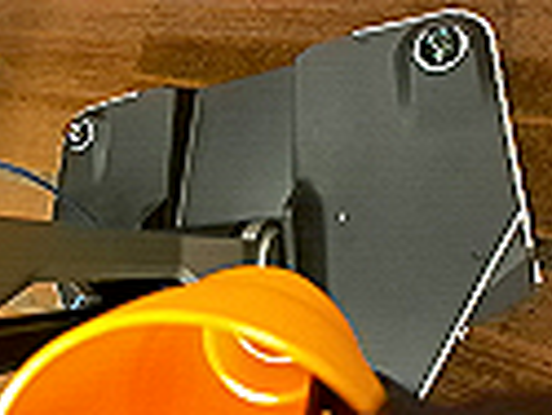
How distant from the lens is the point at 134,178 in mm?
590

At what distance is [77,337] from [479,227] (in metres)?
0.38

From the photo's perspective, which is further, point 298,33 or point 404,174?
point 298,33

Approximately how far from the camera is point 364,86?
462 mm

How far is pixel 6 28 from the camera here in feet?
4.09

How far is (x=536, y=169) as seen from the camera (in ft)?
2.05

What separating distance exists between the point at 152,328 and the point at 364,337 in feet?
1.06

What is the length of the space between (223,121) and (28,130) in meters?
0.82

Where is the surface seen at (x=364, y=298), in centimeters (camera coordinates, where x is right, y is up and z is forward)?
(9.3, -9.5, 41.6)

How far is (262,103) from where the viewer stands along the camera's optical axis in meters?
0.57

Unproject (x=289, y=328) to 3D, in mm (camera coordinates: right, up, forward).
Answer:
(3, -29, 96)

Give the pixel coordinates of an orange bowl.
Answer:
(192,355)

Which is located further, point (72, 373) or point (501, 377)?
point (501, 377)

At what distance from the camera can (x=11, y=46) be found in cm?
122.4

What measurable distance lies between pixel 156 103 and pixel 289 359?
0.54 m

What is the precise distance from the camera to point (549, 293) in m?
0.60

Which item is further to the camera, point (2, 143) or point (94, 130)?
point (2, 143)

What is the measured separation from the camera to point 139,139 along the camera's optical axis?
0.60 m
